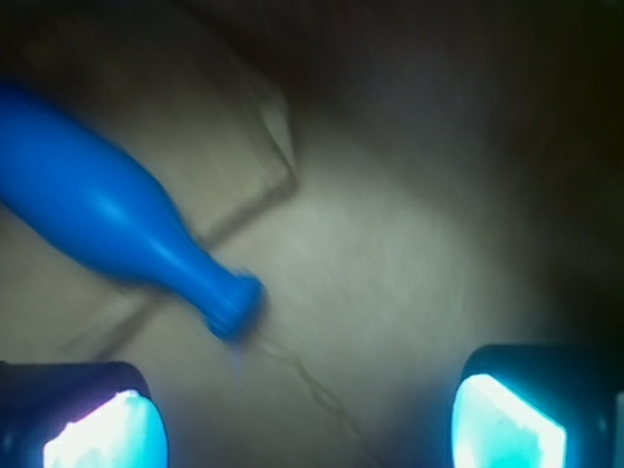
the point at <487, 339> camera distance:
113 millimetres
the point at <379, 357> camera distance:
115 millimetres
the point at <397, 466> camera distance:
109 millimetres
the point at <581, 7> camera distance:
87 millimetres
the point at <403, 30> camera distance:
109 millimetres
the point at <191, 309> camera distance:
121 millimetres
